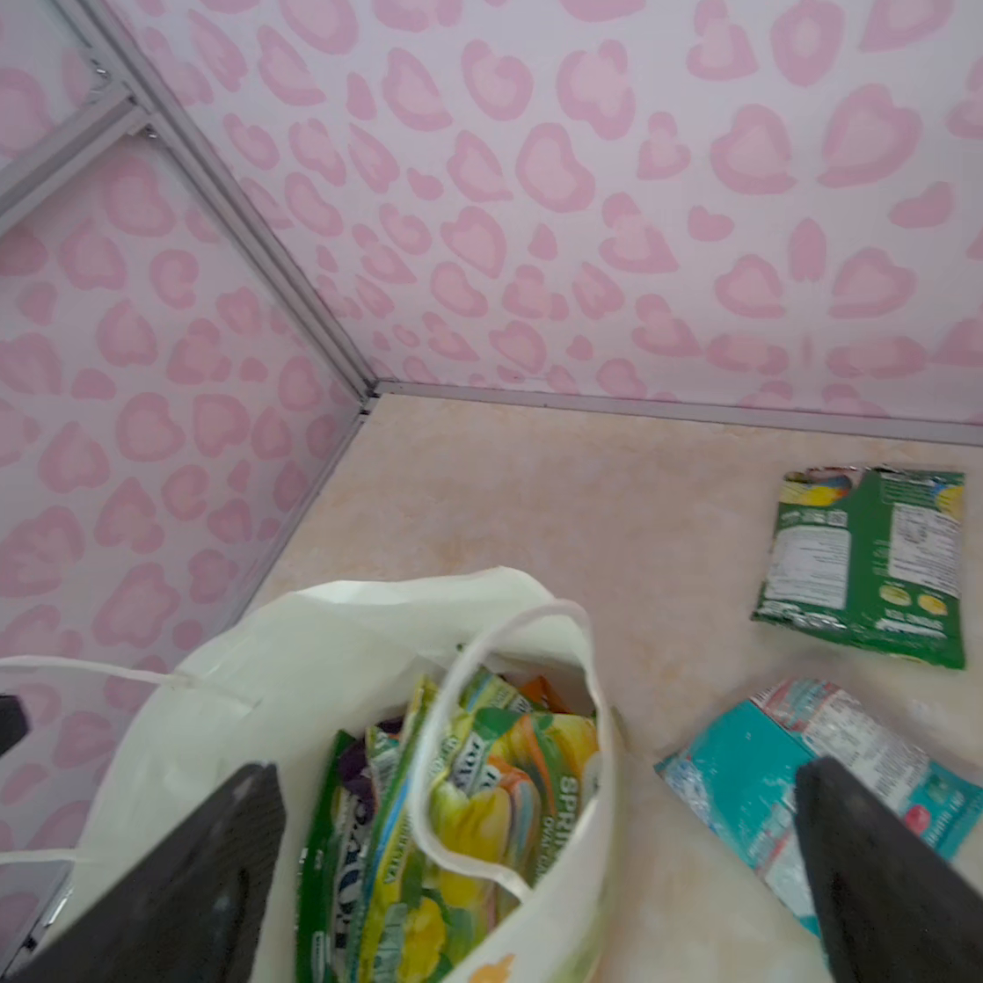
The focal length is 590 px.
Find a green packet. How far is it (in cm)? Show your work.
Position in the image: (865, 563)
Edge pixels: (857, 646), (897, 470)
Apparent span = sqrt((897 - 857)^2 + (646 - 470)^2) = 180 px
Physical span: about 13.8 cm
Depth = focal length * physical span / apparent span = 590 * 13.8 / 180 = 45.2 cm
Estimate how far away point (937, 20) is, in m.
0.327
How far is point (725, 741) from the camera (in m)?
0.396
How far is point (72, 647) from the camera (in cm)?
60.5
